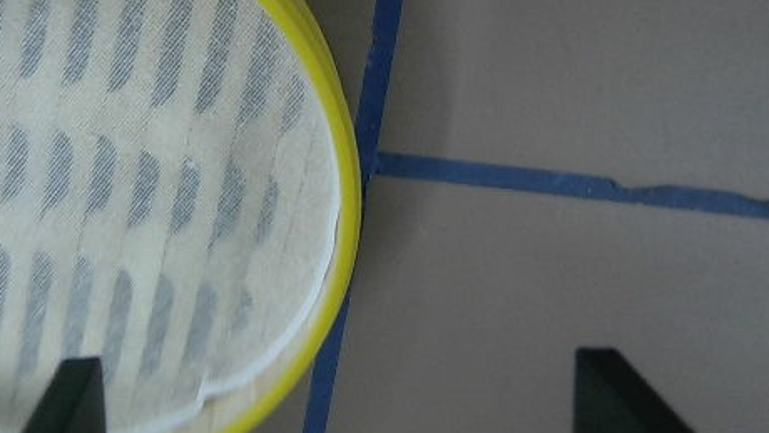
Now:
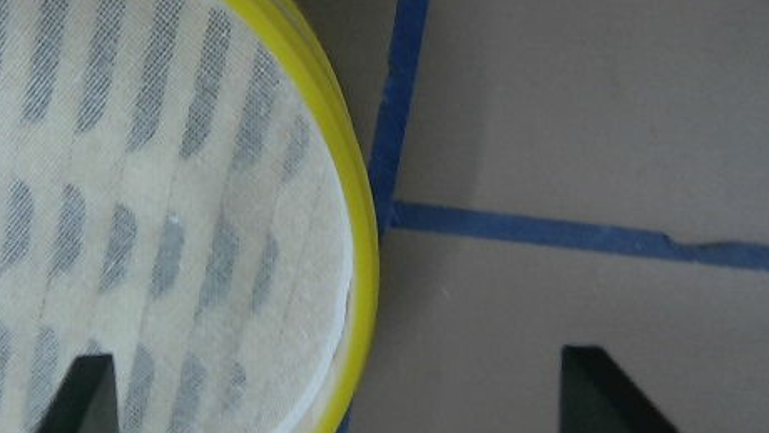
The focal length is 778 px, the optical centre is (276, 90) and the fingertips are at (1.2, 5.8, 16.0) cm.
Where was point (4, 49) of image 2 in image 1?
[48, 21]
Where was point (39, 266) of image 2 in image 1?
[77, 205]
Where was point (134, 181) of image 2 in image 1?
[157, 132]
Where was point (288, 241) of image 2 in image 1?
[287, 182]
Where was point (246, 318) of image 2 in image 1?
[252, 248]
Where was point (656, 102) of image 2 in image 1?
[602, 64]
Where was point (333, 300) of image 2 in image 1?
[324, 230]
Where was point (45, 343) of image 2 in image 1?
[82, 271]
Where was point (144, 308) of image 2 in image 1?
[166, 241]
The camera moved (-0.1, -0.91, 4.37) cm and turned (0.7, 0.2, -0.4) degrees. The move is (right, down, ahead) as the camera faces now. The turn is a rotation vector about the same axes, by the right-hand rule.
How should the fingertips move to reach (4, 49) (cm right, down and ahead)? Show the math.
In image 1: (48, 21)
Lens distortion: small
With the camera's turn undone = (48, 21) rotated by (-0.7, -0.2, 0.4) degrees = (46, 29)
Shift in x = 46 - 4 = 42 px
Pixels from centre = 46 - 276 = -230 px
Depth = (focal length × move right - pixels from centre × move ahead) / shift = (778 × (-0.1) - (-230) × 4.37) / 42 = (-77.8 - (-1005.1)) / 42 = 927.3 / 42 = 22.1 cm
Right of the camera = (x - centre x) × depth / focal length = (4 - 276) × 22.1 / 778 = -7.7 cm
Down from the camera = (y - centre y) × depth / focal length = (49 - 90) × 22.1 / 778 = -1.2 cm
From the fingertips = (right, down, depth) - fingertips = (-7.7, -1.2, 22.1) - (1.2, 5.8, 16.0) = (-8.9, -7.0, 6.1) cm
Would closing now pinch that exact spot? no
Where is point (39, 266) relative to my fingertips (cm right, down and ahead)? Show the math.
In image 1: (77, 205)
Lens distortion: small
With the camera's turn undone = (77, 205) rotated by (-0.7, -0.2, 0.4) degrees = (73, 213)
Shift in y = 213 - 266 = -53 px
Pixels from centre = 213 - 90 = 123 px
Depth = (focal length × move down - pixels from centre × move ahead) / shift = (778 × (-0.91) - 123 × 4.37) / (-53) = (-707.98 - 537.51) / (-53) = -1245.49 / (-53) = 23.5 cm
Right of the camera = (x - centre x) × depth / focal length = (39 - 276) × 23.5 / 778 = -7.2 cm
Down from the camera = (y - centre y) × depth / focal length = (266 - 90) × 23.5 / 778 = 5.3 cm
From the fingertips = (right, down, depth) - fingertips = (-7.2, 5.3, 23.5) - (1.2, 5.8, 16.0) = (-8.4, -0.5, 7.5) cm
Would closing now pinch that exact spot? no
